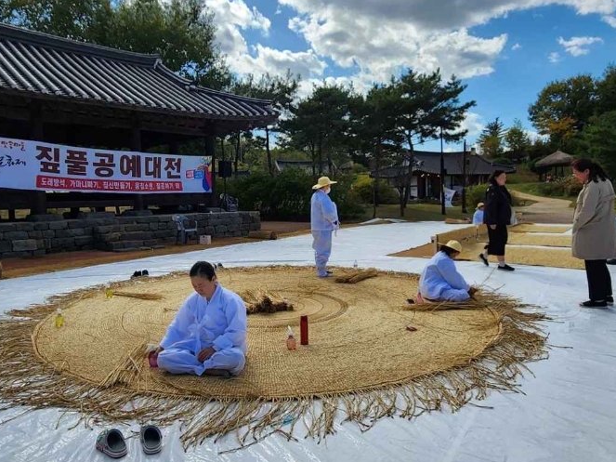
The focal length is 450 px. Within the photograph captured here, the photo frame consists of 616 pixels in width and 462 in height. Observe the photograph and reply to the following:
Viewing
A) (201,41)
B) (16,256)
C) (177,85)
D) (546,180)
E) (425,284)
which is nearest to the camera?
(425,284)

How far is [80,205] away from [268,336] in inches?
320

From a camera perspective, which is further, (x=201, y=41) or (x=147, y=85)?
(x=201, y=41)

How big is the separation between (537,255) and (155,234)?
26.5ft

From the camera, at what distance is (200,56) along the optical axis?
2044cm

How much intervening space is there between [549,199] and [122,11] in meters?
28.1

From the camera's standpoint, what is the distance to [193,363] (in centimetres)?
296

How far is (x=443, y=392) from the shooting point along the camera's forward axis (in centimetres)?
275

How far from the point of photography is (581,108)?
38227 mm

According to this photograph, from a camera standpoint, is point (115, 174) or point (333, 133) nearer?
point (115, 174)

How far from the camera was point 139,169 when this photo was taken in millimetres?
10685

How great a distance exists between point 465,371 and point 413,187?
3479 cm

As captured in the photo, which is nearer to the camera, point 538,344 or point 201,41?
point 538,344

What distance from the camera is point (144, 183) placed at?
10804mm

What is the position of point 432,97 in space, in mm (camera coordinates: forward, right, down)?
(22335, 6039, -6534)

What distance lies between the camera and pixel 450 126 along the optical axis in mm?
23047

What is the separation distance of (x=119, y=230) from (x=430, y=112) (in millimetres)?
17453

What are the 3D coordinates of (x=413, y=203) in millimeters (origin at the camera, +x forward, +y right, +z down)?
(32319, 7407, -1976)

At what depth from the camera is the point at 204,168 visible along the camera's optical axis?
474 inches

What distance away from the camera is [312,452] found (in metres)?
2.12

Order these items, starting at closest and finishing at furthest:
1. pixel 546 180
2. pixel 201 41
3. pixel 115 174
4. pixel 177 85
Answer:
pixel 115 174, pixel 177 85, pixel 201 41, pixel 546 180

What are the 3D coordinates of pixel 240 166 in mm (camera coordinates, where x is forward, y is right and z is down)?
(29557, -4479, -4210)

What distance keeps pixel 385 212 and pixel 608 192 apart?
758 inches
